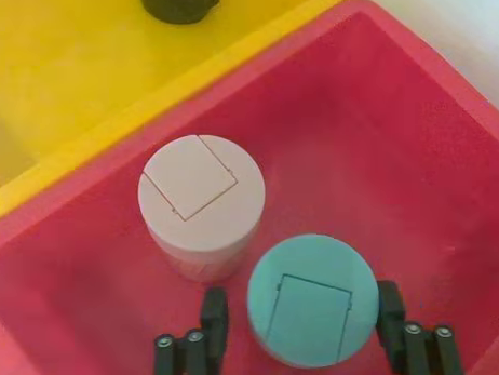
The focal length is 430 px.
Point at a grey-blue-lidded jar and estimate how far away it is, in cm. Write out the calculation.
Pixel: (311, 286)
Edge pixels: (247, 300), (378, 300)
Size in the image = 378 - 247 = 131 px
Real size ≈ 5.1 cm
Depth = focal length · real size / size in the image = 430 · 5.1 / 131 = 16.7 cm
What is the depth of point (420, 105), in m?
0.24
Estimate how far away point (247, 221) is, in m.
0.17
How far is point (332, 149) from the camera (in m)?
0.27
